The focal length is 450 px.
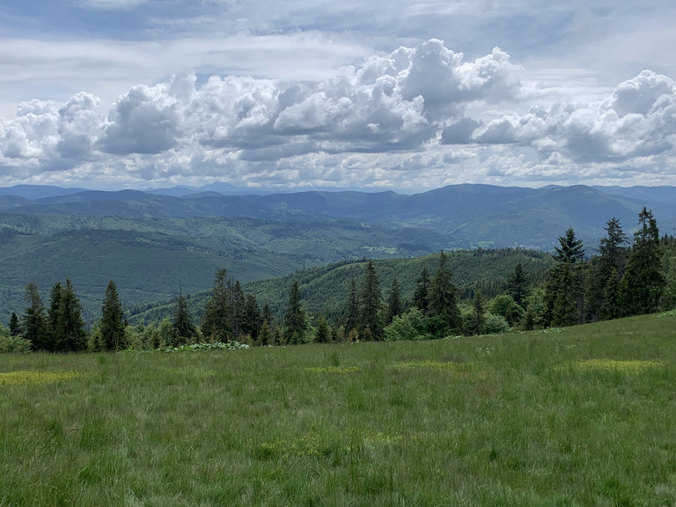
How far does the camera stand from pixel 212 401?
9094 mm

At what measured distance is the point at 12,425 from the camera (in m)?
7.20

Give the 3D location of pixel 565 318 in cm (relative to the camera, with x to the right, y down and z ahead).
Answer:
(3238, 921, 6362)

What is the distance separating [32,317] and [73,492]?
2881 inches

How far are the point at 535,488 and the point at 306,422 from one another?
147 inches

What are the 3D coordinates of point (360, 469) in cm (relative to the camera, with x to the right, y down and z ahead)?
(28, 271, 560)

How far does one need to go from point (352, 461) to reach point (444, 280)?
64.4m

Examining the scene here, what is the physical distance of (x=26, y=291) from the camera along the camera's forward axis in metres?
64.6

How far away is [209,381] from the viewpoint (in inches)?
446

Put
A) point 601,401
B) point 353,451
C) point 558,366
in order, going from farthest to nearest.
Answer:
point 558,366 → point 601,401 → point 353,451

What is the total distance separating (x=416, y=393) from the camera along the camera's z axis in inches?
387

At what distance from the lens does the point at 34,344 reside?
64.6 meters

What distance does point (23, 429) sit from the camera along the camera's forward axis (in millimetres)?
6859

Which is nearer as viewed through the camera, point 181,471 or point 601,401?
point 181,471

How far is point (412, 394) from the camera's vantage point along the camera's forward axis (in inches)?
382

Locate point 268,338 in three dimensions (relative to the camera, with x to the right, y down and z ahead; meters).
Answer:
(-12.02, 14.59, 76.81)

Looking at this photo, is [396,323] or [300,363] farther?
[396,323]

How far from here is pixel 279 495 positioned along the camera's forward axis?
4910mm

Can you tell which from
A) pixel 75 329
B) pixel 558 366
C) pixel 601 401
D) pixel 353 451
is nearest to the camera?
pixel 353 451

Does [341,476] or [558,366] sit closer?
[341,476]

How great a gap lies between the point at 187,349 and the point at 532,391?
16.9 meters

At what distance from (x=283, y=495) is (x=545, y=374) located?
9.49 m

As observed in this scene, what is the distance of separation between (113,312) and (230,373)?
6452cm
